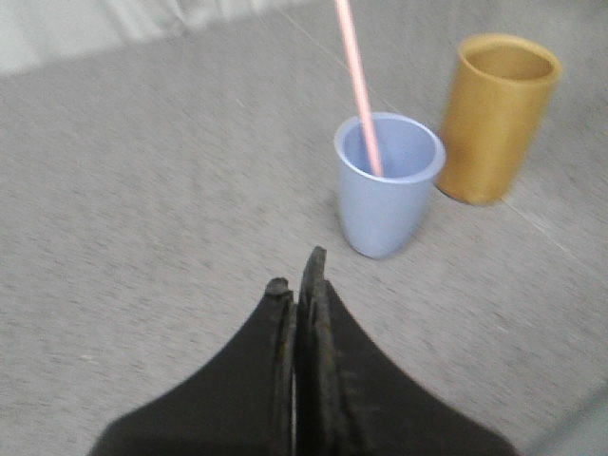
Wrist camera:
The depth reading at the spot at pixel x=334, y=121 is 21.5 in.
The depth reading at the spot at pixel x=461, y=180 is 17.3 in.
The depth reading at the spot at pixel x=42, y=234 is 16.8 in.
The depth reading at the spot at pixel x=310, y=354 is 3.8 in.
